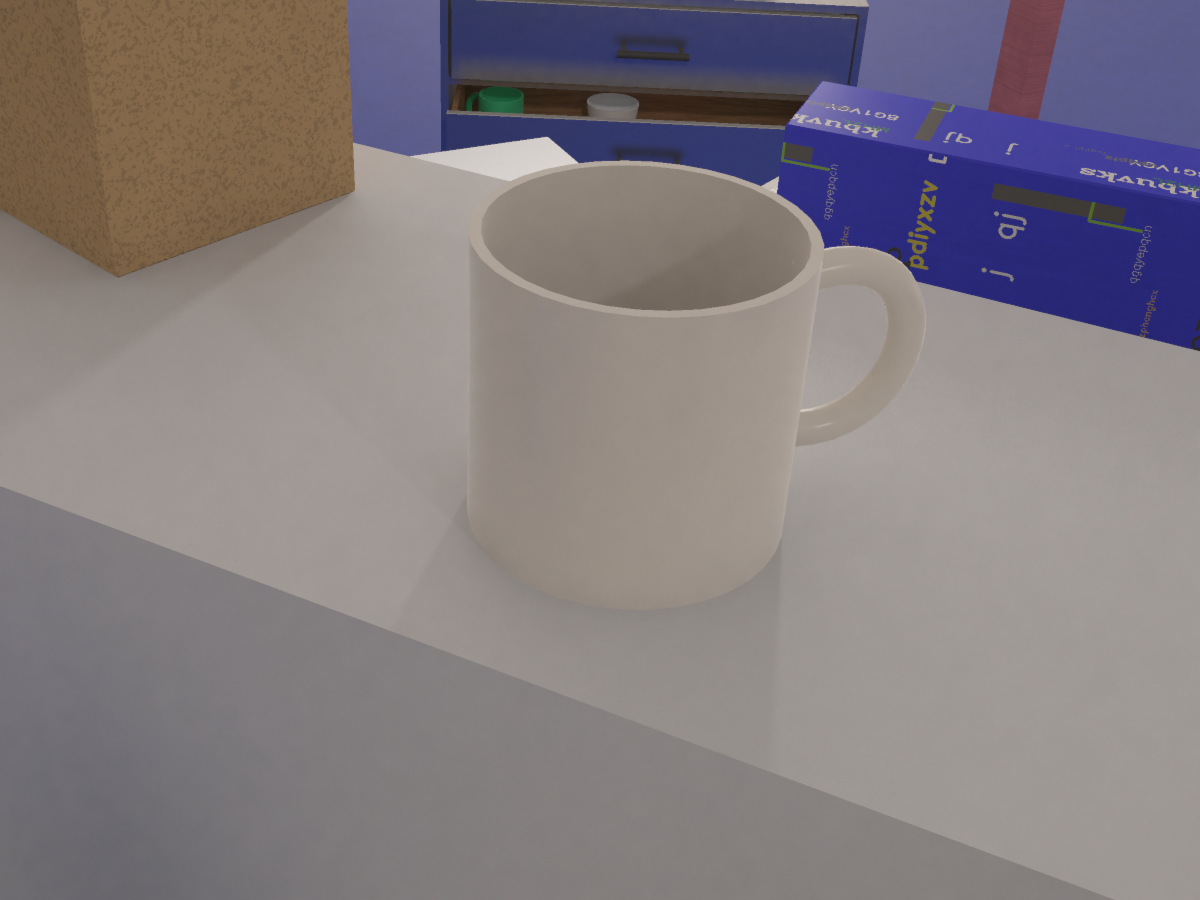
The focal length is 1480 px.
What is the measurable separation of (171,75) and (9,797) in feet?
0.767

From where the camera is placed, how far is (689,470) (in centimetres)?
33.8

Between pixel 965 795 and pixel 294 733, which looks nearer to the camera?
pixel 965 795

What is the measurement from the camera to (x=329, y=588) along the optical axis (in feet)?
1.180

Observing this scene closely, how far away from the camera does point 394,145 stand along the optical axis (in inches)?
129.02

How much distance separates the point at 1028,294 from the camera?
0.568m

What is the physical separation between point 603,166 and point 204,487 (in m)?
0.134

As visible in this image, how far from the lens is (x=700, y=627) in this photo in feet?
1.163

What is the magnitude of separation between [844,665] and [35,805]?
0.880 feet

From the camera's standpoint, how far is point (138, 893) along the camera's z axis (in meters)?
0.462

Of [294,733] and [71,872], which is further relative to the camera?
[71,872]

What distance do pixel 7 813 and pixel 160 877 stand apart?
2.42 inches

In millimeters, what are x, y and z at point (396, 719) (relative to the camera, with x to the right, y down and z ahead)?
(-50, 66, 363)

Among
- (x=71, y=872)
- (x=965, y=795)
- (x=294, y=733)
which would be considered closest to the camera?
(x=965, y=795)

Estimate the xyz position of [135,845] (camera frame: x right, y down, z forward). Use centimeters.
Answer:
(-14.1, 12.0, 44.8)

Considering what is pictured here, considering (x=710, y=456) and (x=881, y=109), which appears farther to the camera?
(x=881, y=109)

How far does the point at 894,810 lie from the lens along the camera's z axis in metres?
0.309

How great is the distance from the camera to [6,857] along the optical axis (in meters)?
0.489

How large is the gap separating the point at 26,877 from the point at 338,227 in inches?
9.57

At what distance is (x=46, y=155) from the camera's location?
48.3cm

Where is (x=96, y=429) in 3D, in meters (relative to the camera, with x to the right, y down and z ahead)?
(-0.140, -0.006, 0.411)

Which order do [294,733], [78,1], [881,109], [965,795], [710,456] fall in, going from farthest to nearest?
[881,109] > [78,1] > [294,733] > [710,456] > [965,795]

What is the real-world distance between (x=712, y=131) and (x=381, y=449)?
173.9 centimetres
